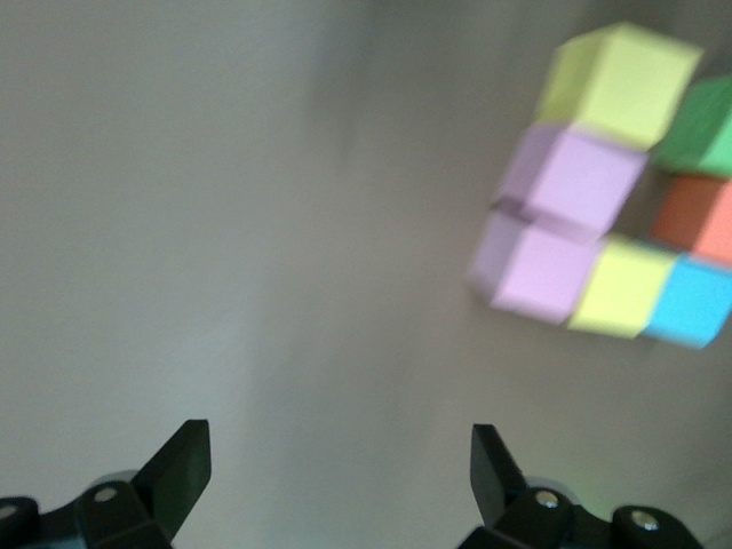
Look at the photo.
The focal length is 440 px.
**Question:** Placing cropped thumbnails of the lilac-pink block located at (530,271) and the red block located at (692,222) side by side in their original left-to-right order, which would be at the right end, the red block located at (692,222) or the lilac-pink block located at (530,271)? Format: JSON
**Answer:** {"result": "the red block"}

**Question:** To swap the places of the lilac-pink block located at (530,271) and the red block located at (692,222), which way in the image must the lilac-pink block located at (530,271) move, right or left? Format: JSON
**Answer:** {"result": "right"}

